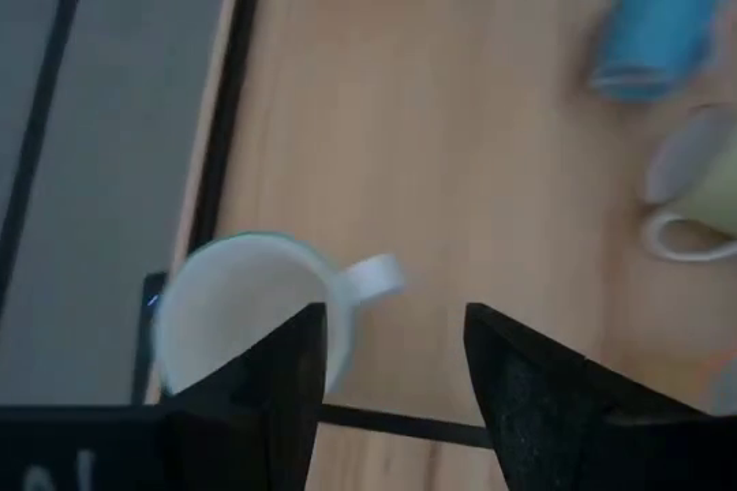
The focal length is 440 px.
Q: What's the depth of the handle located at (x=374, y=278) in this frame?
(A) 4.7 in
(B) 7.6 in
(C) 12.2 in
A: B
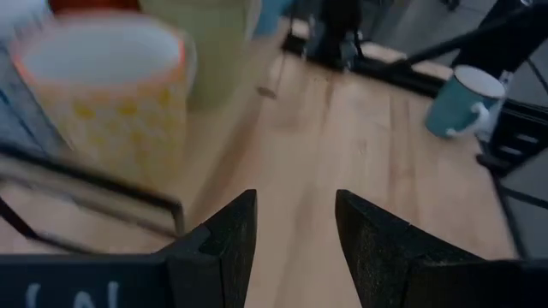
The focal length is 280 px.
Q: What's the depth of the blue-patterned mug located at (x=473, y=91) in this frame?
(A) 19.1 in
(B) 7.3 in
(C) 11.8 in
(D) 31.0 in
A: A
